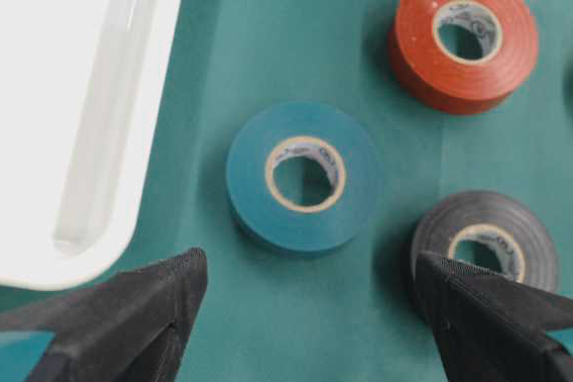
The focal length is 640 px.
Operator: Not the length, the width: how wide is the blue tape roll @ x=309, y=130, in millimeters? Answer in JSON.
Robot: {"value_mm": 69}
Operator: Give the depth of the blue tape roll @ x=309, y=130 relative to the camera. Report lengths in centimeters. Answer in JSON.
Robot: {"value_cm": 29.8}
